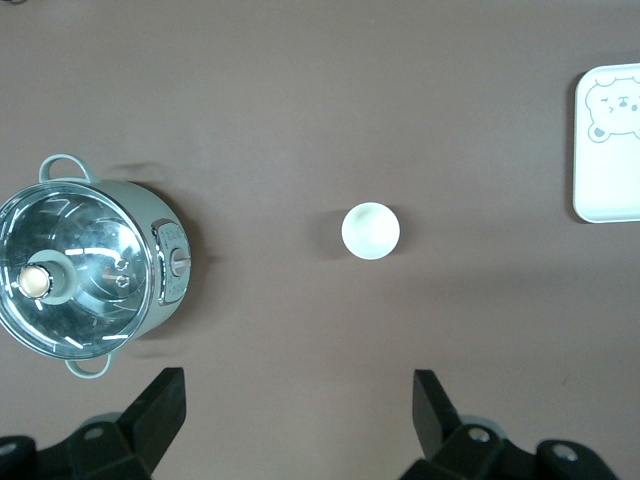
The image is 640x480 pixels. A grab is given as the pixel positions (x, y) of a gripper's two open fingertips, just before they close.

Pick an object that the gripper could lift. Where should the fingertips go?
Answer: [[341, 240], [398, 216]]

